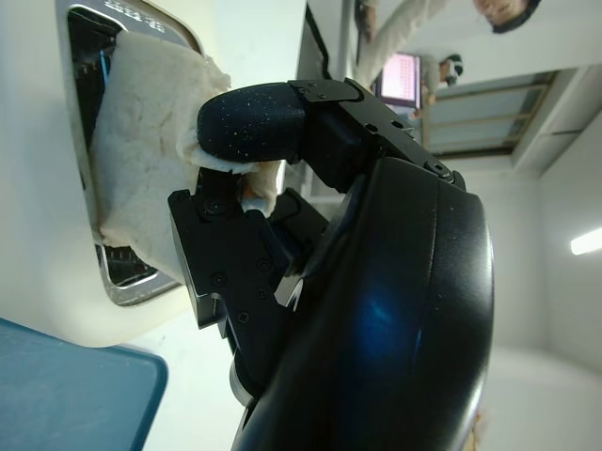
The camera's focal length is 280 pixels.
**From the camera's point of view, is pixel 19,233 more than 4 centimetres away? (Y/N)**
Y.

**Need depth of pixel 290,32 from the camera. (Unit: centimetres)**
68.0

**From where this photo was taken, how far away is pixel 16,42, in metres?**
0.096

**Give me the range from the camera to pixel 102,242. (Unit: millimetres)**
128

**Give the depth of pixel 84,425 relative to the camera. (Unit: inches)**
10.5

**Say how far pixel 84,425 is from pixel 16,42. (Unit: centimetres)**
33.0

